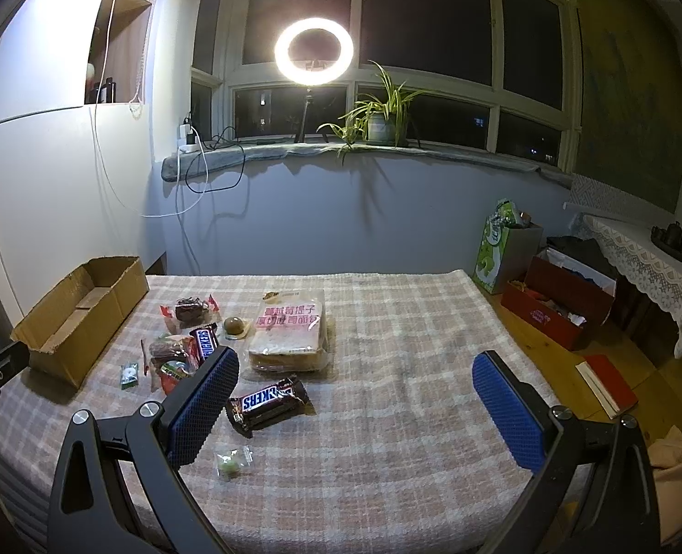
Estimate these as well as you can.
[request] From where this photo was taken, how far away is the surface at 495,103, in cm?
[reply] 130
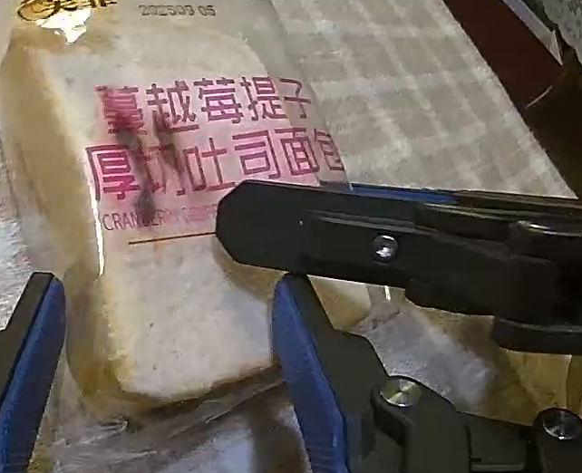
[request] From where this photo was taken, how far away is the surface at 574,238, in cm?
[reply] 8
